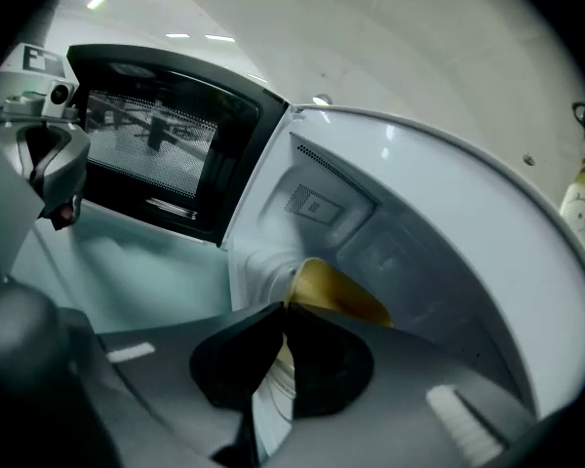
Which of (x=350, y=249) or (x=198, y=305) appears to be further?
(x=350, y=249)

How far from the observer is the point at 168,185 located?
0.588ft

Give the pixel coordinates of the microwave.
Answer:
[437, 219]

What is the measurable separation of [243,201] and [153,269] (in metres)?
0.161

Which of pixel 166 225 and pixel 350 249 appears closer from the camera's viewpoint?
pixel 166 225

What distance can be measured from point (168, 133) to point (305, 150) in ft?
0.619

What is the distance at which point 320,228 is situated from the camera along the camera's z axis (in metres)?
0.319

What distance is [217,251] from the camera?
0.782 ft

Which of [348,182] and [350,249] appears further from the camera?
[350,249]

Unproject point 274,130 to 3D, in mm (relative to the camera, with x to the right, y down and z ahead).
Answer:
(-21, -130, 161)

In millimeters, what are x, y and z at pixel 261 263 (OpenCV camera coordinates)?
(-48, 47, 225)

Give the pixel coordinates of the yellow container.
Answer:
(335, 291)

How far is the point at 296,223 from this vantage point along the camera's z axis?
27.8cm

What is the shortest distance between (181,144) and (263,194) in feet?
0.453

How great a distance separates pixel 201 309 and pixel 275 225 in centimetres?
17.2

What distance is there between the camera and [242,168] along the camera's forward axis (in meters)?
0.184

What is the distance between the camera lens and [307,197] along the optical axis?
246 millimetres

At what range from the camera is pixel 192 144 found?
157 millimetres

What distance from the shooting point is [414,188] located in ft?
0.207
